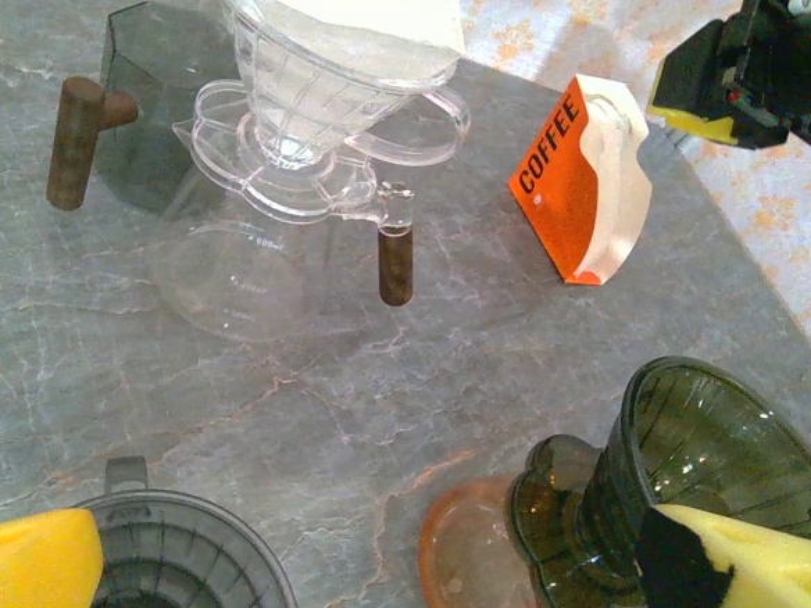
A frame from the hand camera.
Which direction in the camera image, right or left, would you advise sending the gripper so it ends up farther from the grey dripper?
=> right
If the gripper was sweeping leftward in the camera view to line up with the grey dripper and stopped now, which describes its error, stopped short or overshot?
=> stopped short
